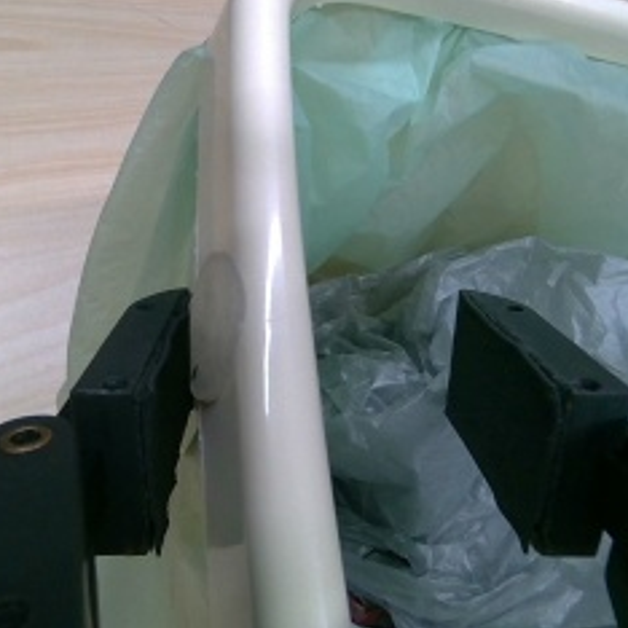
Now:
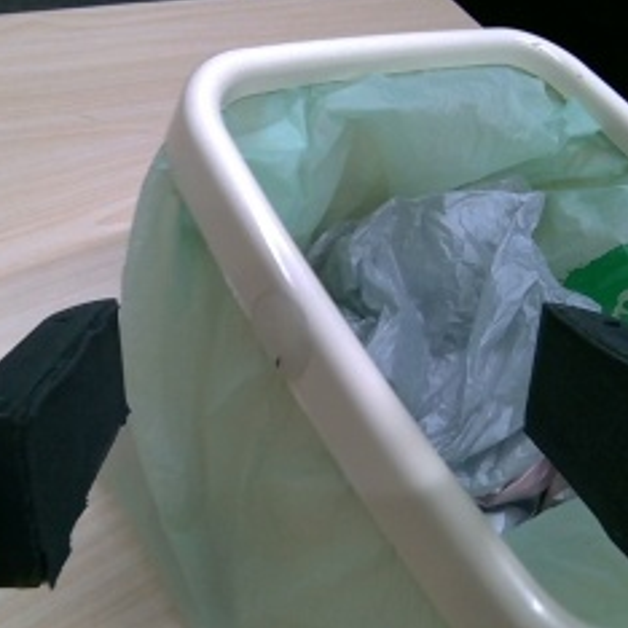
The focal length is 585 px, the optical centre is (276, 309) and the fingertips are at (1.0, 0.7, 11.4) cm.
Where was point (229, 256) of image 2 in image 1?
[207, 191]
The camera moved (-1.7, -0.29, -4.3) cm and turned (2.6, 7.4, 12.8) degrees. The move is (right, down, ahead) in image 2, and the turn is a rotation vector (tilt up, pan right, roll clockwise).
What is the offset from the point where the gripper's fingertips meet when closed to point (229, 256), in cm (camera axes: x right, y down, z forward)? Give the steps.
Match in image 1: (207, 191)
Lens distortion: small
Without the rotation = (207, 191) rotated by (-2.6, -7.4, -12.8) degrees = (108, 242)
Shift in x = 108 - 229 = -121 px
Pixels from centre = 108 - 276 = -168 px
Depth = (focal length · move right - pixels from centre · move ahead) / shift = (585 · (-1.7) - (-168) · (-4.3)) / (-121) = (-994.5 - 722.4) / (-121) = -1716.9 / (-121) = 14.2 cm
Right of the camera = (x - centre x) · depth / focal length = (229 - 276) · 14.2 / 585 = -1.1 cm
Down from the camera = (y - centre y) · depth / focal length = (256 - 309) · 14.2 / 585 = -1.3 cm
Offset = (right, down, depth) - fingertips = (-1.1, -1.3, 14.2) - (1.0, 0.7, 11.4) = (-2.1, -2.0, 2.8) cm
Between the fingers? no
